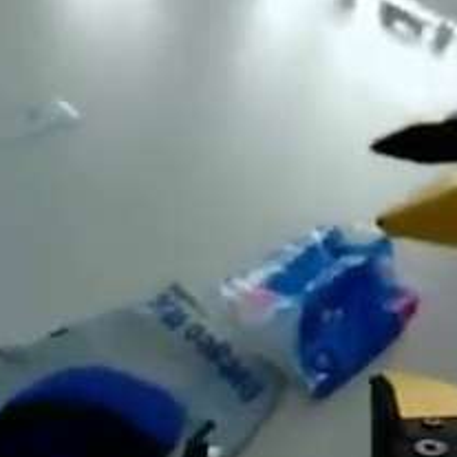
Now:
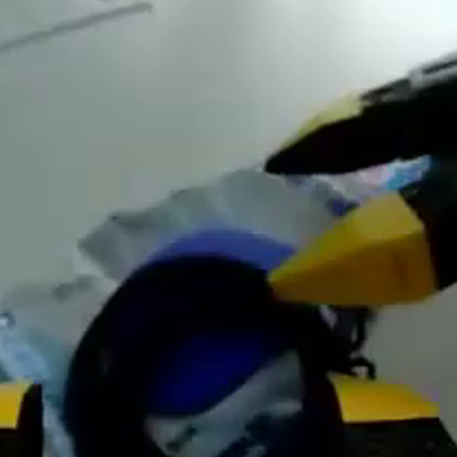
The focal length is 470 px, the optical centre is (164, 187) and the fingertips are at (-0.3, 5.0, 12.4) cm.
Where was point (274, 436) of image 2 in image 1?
out of view
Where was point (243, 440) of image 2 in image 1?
out of view
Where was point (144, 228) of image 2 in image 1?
[20, 364]
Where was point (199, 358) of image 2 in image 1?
out of view
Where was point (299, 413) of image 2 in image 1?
out of view
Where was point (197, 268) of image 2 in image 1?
[56, 407]
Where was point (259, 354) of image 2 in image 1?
out of view
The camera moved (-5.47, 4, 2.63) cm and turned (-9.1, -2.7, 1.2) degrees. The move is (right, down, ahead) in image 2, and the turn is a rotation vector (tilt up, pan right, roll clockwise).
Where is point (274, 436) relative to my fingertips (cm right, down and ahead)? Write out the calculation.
Match in image 1: out of view, so can't triangulate
Estimated depth: about 17.0 cm
Right of the camera: about 4.5 cm
Down from the camera: about 10.2 cm
Offset = (right, down, depth) - fingertips = (4.5, 10.2, 17.0) - (-0.3, 5.0, 12.4) = (4.8, 5.2, 4.6) cm
If I closed now, would that point be between the fingertips? no
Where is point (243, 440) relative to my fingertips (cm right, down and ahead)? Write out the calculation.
Match in image 1: out of view, so can't triangulate
Estimated depth: about 16.9 cm
Right of the camera: about 3.2 cm
Down from the camera: about 10.3 cm
Offset = (right, down, depth) - fingertips = (3.2, 10.3, 16.9) - (-0.3, 5.0, 12.4) = (3.5, 5.3, 4.5) cm
If I closed now, would that point be between the fingertips? no
